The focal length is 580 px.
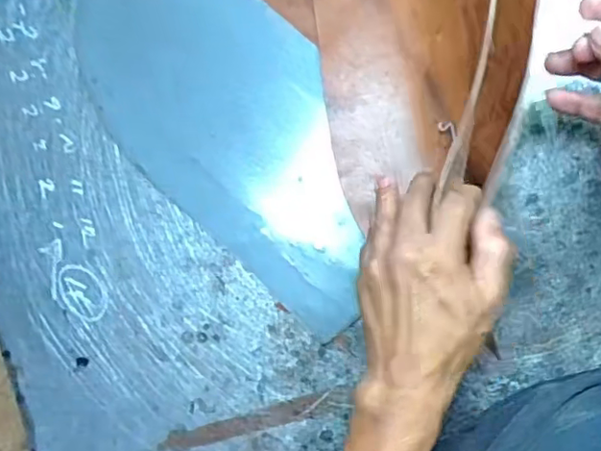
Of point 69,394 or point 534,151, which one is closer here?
point 534,151

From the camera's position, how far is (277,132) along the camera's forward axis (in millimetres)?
452

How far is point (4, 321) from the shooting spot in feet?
1.572

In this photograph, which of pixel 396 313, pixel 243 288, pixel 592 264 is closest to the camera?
pixel 396 313

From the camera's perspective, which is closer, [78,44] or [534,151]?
[534,151]

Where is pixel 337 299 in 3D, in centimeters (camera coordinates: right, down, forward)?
(2.8, 5.5, 42.9)

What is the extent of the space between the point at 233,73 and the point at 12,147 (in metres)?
0.176

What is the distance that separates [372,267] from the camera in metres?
0.353

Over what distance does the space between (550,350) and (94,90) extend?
39.0cm

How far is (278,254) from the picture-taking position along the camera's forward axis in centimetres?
44.3

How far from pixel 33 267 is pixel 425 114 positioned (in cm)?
31.6

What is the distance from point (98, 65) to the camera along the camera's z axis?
0.477m

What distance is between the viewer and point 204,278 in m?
0.457

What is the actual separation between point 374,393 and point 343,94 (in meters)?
0.219

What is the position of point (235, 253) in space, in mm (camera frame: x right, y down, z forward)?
(-47, 23, 451)

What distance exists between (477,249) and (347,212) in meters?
0.118

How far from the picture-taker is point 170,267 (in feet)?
1.515

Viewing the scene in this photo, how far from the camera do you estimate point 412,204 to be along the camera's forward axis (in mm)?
364

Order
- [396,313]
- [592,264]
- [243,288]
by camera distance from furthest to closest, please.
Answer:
1. [243,288]
2. [592,264]
3. [396,313]

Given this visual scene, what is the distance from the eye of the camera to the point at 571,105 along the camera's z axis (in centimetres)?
36.8

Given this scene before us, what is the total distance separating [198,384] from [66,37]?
275 mm

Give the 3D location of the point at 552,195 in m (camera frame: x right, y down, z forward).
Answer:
(0.183, -0.022, 0.404)
